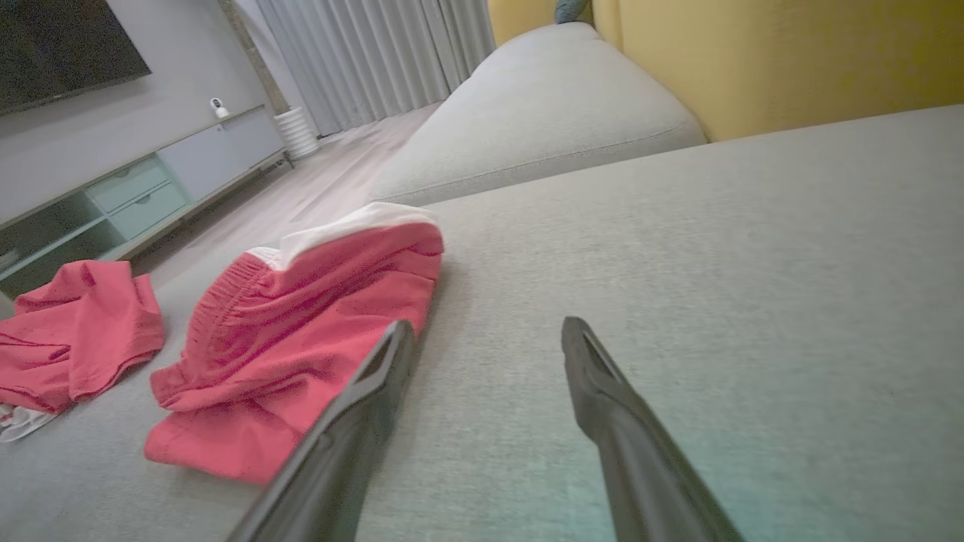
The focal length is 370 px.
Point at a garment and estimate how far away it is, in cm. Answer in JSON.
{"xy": [296, 311], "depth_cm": 19.3}
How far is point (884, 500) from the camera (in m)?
0.104
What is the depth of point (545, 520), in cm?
12.9
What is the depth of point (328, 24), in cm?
324.8
